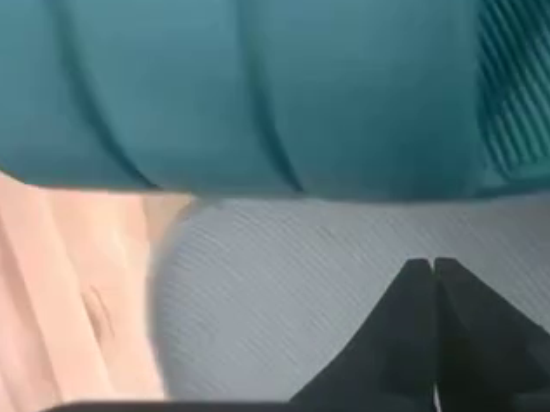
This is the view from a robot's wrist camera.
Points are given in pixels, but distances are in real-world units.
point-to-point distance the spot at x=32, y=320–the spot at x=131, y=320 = 3 inches.
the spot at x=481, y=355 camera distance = 3 inches.
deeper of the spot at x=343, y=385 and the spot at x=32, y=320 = The spot at x=32, y=320.
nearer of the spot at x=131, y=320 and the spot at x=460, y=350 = The spot at x=460, y=350.
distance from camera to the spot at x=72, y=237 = 15 inches.
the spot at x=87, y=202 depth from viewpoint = 15 inches.
